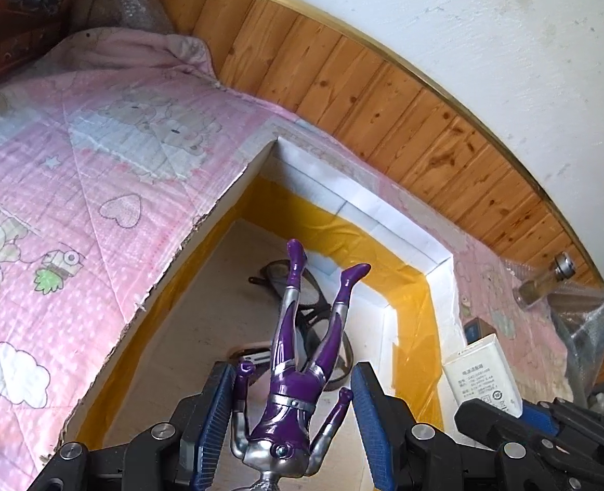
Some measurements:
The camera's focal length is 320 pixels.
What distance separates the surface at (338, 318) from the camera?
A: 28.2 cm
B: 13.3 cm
B

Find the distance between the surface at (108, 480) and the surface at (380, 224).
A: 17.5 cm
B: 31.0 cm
B

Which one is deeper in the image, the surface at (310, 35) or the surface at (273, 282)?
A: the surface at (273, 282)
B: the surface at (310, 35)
B

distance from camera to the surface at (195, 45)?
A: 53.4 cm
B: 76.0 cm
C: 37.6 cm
A

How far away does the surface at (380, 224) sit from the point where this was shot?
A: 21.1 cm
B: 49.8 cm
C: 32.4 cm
C

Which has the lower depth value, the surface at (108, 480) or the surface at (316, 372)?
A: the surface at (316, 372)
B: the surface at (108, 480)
B

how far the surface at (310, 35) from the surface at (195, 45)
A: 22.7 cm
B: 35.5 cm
A

